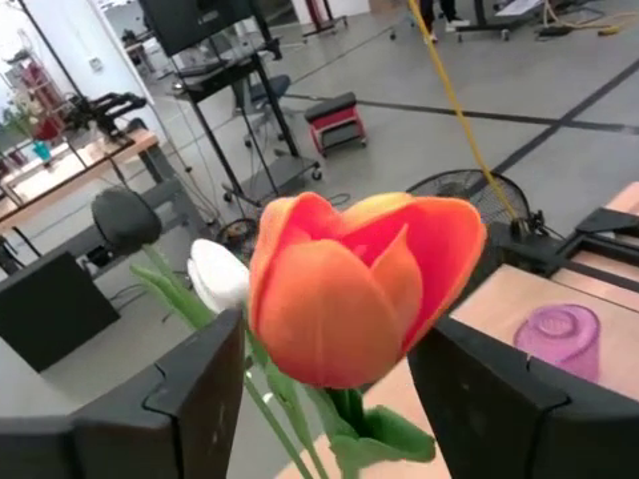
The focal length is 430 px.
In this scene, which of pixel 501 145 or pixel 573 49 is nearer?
pixel 501 145

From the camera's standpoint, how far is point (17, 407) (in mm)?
2139

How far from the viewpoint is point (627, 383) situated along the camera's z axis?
35.0 cm

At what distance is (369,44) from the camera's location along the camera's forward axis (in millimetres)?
5340

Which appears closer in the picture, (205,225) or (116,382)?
(116,382)

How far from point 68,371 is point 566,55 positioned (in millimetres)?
3958

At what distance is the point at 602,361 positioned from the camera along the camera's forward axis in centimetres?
37.0

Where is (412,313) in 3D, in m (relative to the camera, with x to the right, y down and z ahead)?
(0.017, 0.014, 0.083)

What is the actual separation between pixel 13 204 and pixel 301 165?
5.904ft

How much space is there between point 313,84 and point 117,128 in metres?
2.827

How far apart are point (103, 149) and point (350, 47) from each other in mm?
3919

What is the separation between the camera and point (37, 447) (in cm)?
3.2

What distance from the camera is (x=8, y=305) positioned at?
2100mm

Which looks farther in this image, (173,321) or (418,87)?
(418,87)

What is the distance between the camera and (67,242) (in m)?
2.289

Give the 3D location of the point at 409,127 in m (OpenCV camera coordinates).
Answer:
(0.659, -0.837, 3.281)

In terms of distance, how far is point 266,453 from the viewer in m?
1.497
